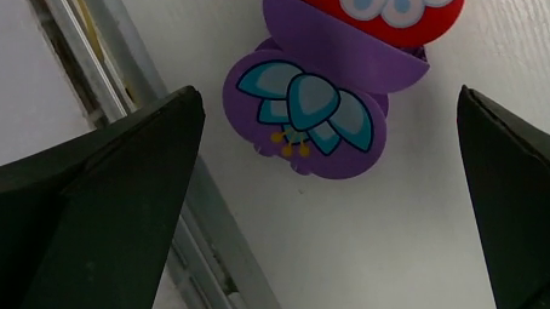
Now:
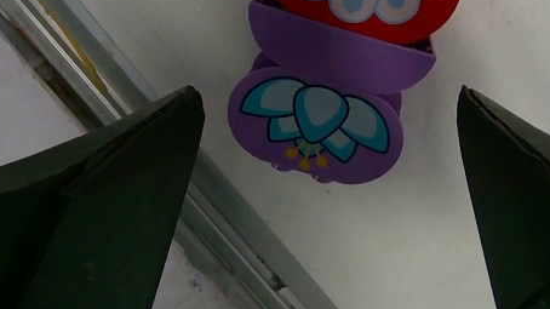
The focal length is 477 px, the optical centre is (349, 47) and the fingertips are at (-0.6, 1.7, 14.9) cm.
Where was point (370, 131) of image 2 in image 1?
[356, 127]
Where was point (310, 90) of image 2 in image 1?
[307, 78]
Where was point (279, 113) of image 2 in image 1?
[272, 95]
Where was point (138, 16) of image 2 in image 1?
out of view
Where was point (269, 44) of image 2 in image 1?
[278, 27]
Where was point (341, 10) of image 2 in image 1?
[349, 6]
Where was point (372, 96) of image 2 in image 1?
[364, 93]
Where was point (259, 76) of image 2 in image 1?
[261, 57]
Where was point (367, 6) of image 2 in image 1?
[375, 6]
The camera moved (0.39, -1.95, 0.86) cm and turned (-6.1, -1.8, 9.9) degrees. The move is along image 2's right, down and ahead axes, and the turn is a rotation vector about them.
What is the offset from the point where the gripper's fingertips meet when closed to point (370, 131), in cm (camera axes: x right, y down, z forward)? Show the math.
Match in image 1: (356, 127)
Lens distortion: small
With the camera's turn undone = (356, 127) rotated by (6.1, 1.8, -9.9) degrees = (380, 72)
Disparity in y = 72 - 131 = -59 px
Pixels from centre = 72 - 47 = 25 px
Depth = (focal length × move down - pixels from centre × move ahead) / disparity = (477 × (-1.95) - 25 × 0.86) / (-59) = (-930.15 - 21.5) / (-59) = -951.65 / (-59) = 16.1 cm
Right of the camera = (x - centre x) × depth / focal length = (370 - 349) × 16.1 / 477 = 0.7 cm
Down from the camera = (y - centre y) × depth / focal length = (131 - 47) × 16.1 / 477 = 2.8 cm
From the fingertips = (right, down, depth) - fingertips = (0.7, 2.8, 16.1) - (-0.6, 1.7, 14.9) = (1.3, 1.1, 1.2) cm
Would the fingertips close on that exact spot? maybe
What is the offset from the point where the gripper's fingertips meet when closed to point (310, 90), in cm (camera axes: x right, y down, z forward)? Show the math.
Match in image 1: (307, 78)
Lens distortion: small
With the camera's turn undone = (307, 78) rotated by (6.1, 1.8, -9.9) degrees = (324, 33)
Disparity in y = 33 - 90 = -57 px
Pixels from centre = 33 - 47 = -14 px
Depth = (focal length × move down - pixels from centre × move ahead) / disparity = (477 × (-1.95) - (-14) × 0.86) / (-57) = (-930.15 - (-12.04)) / (-57) = -918.11 / (-57) = 16.1 cm
Right of the camera = (x - centre x) × depth / focal length = (310 - 349) × 16.1 / 477 = -1.3 cm
Down from the camera = (y - centre y) × depth / focal length = (90 - 47) × 16.1 / 477 = 1.5 cm
From the fingertips = (right, down, depth) - fingertips = (-1.3, 1.5, 16.1) - (-0.6, 1.7, 14.9) = (-0.7, -0.2, 1.2) cm
Would the fingertips close on that exact spot? maybe
